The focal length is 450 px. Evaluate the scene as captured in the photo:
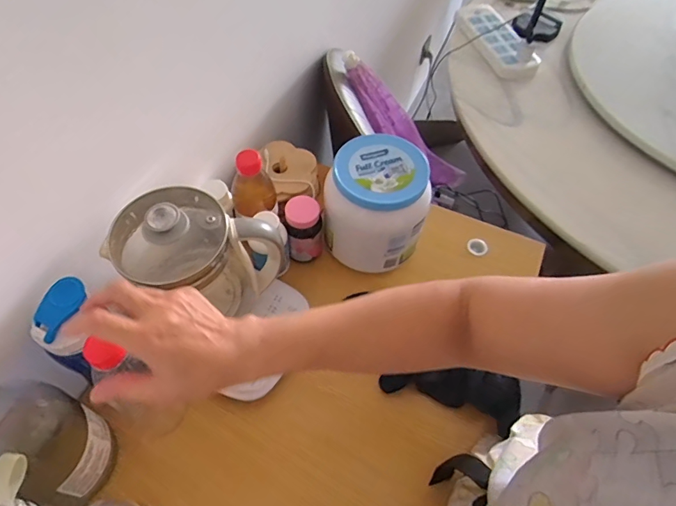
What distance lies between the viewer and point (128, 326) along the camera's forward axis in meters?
0.321

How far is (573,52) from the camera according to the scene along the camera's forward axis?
1.155 m

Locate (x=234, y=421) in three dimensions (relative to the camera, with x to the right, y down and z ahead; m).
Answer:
(-0.130, 0.207, 0.563)

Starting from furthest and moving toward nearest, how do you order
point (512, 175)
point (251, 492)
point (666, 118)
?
1. point (666, 118)
2. point (512, 175)
3. point (251, 492)

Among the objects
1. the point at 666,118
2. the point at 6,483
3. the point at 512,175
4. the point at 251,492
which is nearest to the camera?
the point at 6,483

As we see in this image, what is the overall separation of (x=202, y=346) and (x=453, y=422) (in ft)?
1.164

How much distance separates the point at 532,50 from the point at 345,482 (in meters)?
1.020

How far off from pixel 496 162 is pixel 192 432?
715mm

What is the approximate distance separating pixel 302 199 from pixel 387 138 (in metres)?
0.142

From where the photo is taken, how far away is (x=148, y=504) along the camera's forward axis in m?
0.502

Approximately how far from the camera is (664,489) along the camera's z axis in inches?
8.91

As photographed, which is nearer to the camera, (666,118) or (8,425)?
(8,425)

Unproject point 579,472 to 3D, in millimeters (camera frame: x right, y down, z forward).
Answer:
(134, 122, 271)

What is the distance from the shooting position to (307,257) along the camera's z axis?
26.49 inches

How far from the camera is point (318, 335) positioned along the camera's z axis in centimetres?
37.2

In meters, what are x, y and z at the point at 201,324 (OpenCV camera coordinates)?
(-0.107, 0.055, 0.347)

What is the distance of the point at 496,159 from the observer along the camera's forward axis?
35.32 inches

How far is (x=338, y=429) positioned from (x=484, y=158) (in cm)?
63.1

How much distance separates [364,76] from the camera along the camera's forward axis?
0.829 metres

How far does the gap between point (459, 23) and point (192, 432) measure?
109.4 centimetres

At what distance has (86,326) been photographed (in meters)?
0.321

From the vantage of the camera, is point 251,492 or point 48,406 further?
point 251,492

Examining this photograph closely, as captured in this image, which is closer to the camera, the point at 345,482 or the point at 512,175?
the point at 345,482
